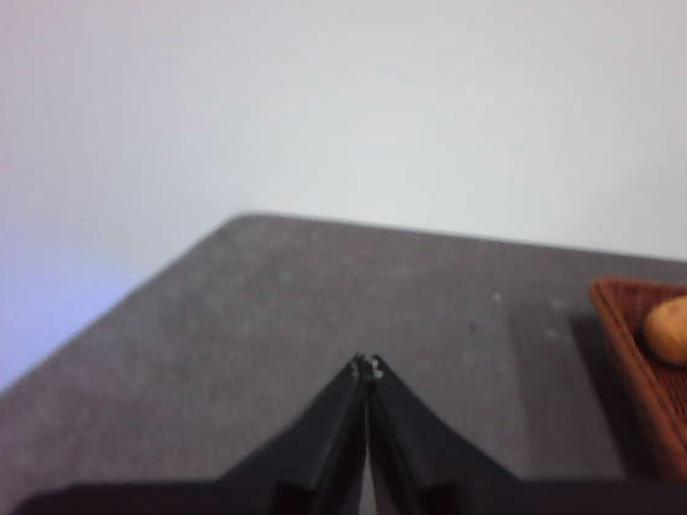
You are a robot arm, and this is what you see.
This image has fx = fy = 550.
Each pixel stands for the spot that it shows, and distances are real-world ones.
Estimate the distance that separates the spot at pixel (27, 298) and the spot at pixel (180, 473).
I get 66 centimetres.
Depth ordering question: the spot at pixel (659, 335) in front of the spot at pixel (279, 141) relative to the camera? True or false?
True
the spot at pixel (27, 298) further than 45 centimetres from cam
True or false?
True
